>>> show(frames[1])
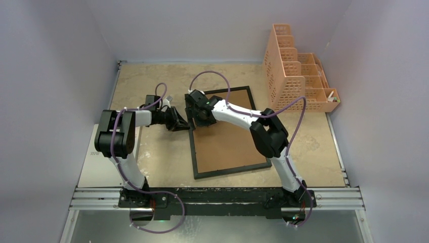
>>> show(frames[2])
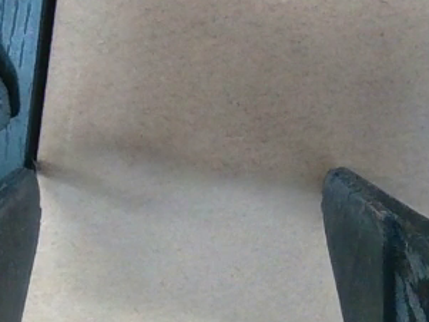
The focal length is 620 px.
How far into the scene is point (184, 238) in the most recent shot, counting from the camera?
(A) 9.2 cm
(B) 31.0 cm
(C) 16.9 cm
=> (C) 16.9 cm
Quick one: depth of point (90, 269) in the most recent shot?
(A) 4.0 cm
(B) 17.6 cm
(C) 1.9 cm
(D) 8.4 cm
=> (B) 17.6 cm
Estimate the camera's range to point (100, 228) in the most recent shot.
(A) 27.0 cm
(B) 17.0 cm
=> (B) 17.0 cm
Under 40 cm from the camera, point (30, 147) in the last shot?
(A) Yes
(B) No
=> (A) Yes
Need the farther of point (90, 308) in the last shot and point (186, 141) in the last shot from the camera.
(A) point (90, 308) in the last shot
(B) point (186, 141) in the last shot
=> (A) point (90, 308) in the last shot
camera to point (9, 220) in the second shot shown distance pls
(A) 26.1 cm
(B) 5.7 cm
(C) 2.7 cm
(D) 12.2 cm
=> (D) 12.2 cm
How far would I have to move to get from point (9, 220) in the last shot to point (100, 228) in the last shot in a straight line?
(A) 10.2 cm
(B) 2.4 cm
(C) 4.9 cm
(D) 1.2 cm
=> (C) 4.9 cm
